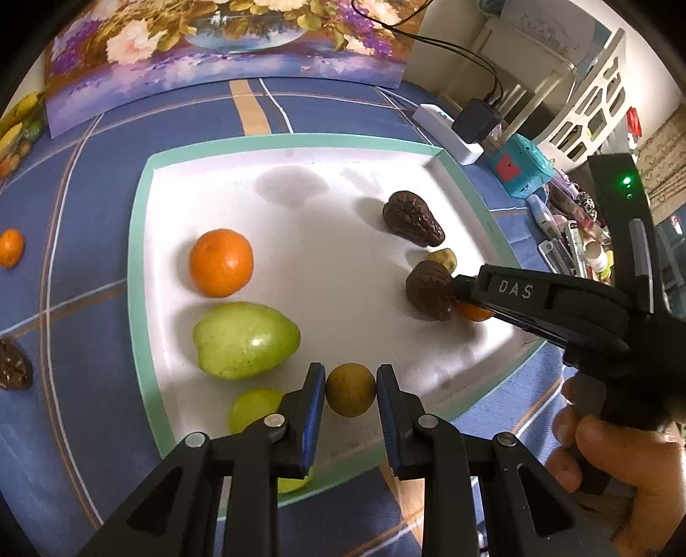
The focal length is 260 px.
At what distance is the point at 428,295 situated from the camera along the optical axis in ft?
0.54

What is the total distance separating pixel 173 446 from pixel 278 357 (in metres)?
0.07

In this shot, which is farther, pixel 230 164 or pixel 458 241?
pixel 458 241

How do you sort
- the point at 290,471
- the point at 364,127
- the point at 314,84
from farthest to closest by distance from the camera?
the point at 314,84, the point at 364,127, the point at 290,471

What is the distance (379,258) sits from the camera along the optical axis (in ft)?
0.62

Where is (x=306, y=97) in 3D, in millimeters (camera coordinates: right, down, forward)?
(-51, -259, 257)

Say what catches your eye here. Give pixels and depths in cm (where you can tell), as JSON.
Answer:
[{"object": "small orange", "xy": [11, 247]}, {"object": "brown round fruit", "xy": [350, 395], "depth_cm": 10.8}]

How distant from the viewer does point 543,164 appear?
0.867 ft

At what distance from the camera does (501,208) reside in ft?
0.97

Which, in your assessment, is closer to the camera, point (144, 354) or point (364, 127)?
point (144, 354)

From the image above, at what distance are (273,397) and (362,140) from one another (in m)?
0.22

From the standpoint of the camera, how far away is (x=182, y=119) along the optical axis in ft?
0.60

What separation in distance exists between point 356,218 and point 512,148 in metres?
0.31

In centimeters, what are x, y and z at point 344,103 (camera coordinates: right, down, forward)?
(-0.3, -26.4, 27.8)

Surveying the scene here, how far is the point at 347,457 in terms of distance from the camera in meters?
0.13

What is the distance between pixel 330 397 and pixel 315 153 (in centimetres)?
19.5

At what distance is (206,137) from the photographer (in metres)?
0.18

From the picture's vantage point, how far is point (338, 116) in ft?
0.84
